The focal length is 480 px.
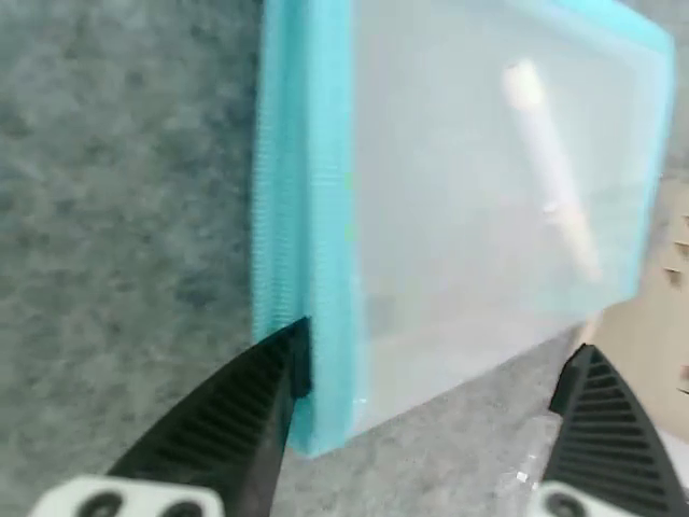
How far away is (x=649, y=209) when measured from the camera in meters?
0.266

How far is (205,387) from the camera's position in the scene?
0.100 m

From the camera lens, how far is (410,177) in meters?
0.142

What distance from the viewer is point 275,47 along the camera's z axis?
0.335ft

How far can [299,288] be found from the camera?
0.386ft

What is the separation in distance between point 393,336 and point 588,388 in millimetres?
68

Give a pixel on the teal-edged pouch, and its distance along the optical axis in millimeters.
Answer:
[474,217], 169 millimeters

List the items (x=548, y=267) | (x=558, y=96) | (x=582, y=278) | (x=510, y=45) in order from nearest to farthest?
1. (x=510, y=45)
2. (x=558, y=96)
3. (x=548, y=267)
4. (x=582, y=278)

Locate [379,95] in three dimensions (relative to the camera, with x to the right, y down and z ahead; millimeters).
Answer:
(6, -42, 126)

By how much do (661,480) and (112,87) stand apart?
0.372ft

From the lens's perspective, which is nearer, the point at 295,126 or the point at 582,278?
the point at 295,126

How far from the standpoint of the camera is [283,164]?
0.110 m

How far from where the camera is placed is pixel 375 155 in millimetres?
131

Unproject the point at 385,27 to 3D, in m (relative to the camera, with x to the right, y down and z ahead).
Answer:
(0.008, -0.058, 0.122)

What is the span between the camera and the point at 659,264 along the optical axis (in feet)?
0.841

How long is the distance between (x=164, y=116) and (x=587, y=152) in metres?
0.180

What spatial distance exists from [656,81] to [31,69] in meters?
0.259

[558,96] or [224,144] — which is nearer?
[224,144]
